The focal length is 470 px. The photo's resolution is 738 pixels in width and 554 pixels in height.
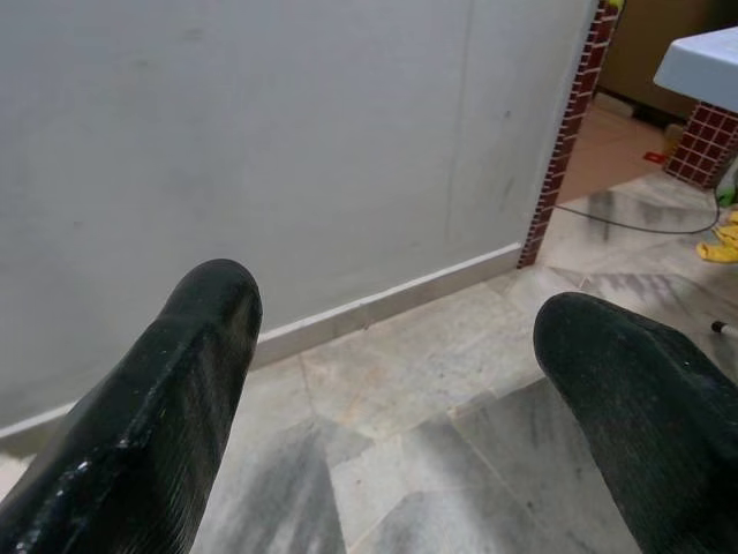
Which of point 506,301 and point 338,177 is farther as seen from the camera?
point 506,301

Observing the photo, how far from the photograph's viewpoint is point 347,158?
870mm

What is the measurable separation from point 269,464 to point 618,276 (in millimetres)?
1083

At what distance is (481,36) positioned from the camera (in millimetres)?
853

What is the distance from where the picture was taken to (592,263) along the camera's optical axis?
1.390 meters

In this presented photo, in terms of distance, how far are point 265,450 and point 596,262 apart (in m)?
1.072

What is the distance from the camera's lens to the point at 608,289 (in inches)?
51.60

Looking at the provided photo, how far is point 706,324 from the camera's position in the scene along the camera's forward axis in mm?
1220

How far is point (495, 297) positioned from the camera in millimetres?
1270

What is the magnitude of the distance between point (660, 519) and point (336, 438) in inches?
37.25

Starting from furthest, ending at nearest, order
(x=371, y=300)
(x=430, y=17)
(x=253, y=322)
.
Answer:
(x=371, y=300) → (x=430, y=17) → (x=253, y=322)

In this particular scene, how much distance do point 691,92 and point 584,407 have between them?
568 mm

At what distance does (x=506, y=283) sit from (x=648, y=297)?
393 mm

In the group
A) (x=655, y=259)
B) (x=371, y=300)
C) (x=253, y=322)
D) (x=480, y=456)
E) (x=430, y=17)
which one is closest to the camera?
(x=253, y=322)

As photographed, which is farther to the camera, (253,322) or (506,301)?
(506,301)

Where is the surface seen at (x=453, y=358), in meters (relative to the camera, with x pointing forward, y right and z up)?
(1.113, 0.199, -0.194)

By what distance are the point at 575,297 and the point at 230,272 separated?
2.79 inches

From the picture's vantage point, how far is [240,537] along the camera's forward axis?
2.715 ft

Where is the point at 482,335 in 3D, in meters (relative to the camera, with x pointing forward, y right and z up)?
(1.171, 0.282, -0.146)

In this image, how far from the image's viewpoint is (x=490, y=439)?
0.967 metres

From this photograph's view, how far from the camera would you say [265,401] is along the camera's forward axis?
101.8 cm

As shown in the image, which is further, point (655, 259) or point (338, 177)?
point (655, 259)

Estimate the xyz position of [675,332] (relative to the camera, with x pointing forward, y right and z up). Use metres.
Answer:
(0.075, 0.050, -0.009)
